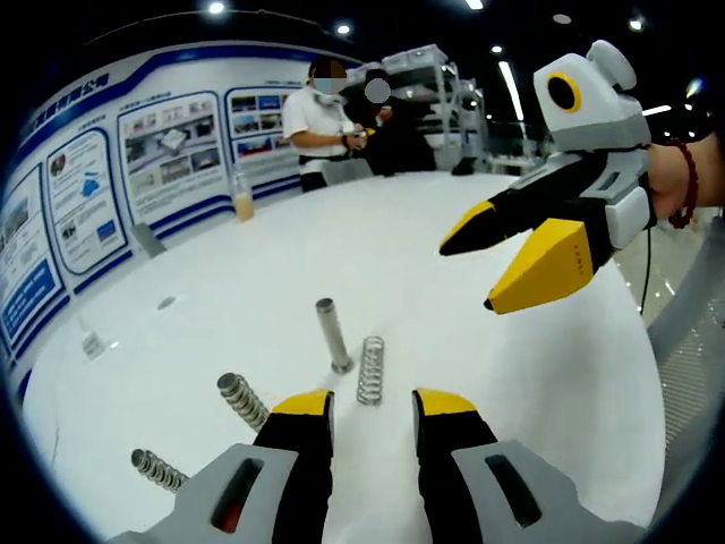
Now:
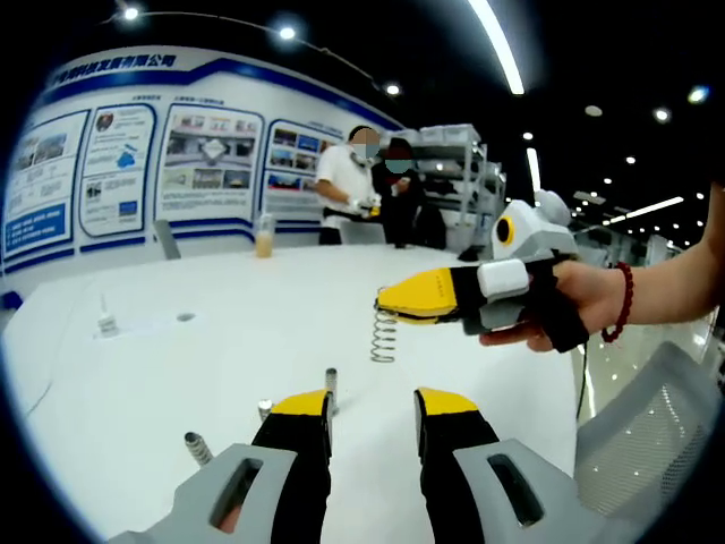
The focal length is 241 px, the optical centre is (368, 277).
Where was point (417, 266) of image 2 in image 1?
[413, 192]
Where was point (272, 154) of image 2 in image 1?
[235, 124]
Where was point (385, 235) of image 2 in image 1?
[371, 168]
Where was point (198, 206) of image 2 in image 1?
[174, 199]
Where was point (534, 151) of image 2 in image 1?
[506, 64]
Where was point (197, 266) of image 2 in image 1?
[180, 252]
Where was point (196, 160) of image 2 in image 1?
[159, 156]
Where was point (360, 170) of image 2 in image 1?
[330, 111]
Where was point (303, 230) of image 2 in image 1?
[284, 188]
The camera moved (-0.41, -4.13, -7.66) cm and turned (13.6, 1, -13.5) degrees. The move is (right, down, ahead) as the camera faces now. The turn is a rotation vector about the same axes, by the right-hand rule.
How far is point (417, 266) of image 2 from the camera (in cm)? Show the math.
Same point in image 1: (413, 192)
Lens distortion: small
Without the rotation = (413, 192) rotated by (-13.6, -1, 13.5) degrees = (418, 264)
Disparity in y = 264 − 266 = -2 px, too small to triangulate
Depth ≈ 103.1 cm
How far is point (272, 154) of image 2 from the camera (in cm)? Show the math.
Same point in image 1: (235, 124)
Lens distortion: too large to triangulate
Depth ≈ 197.7 cm
